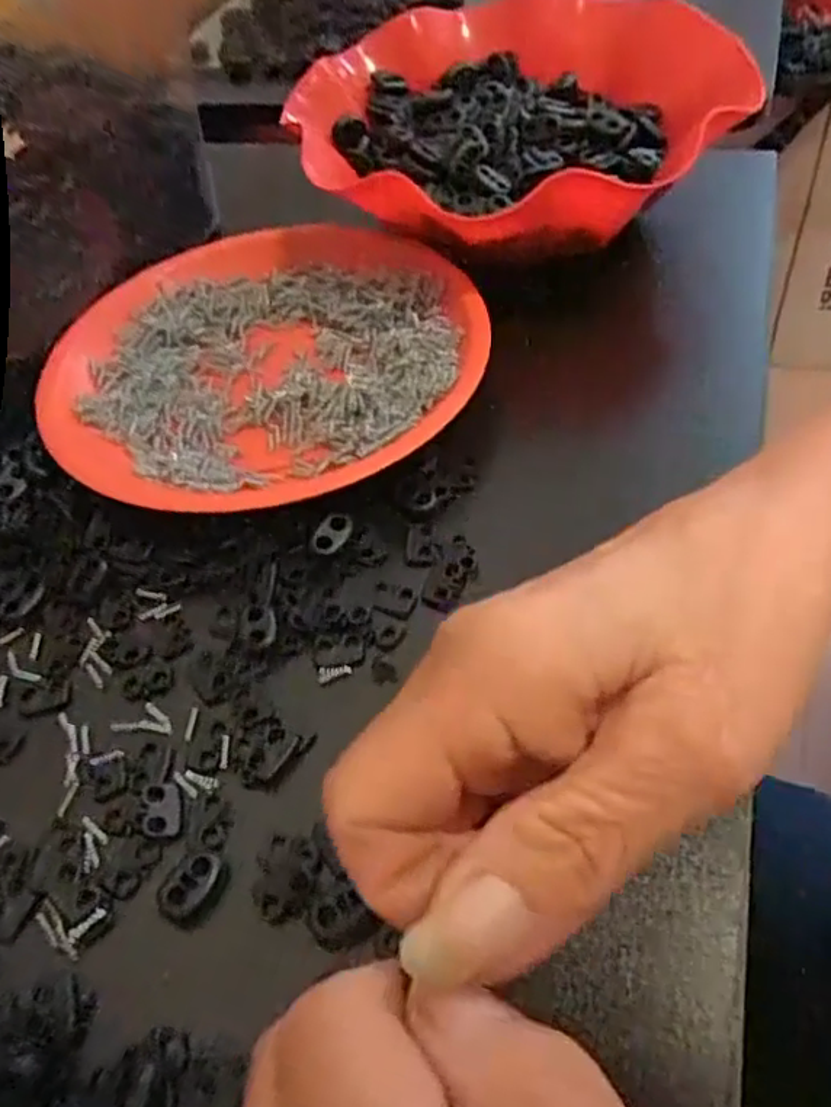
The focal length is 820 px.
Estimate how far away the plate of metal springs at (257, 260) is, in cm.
38.2
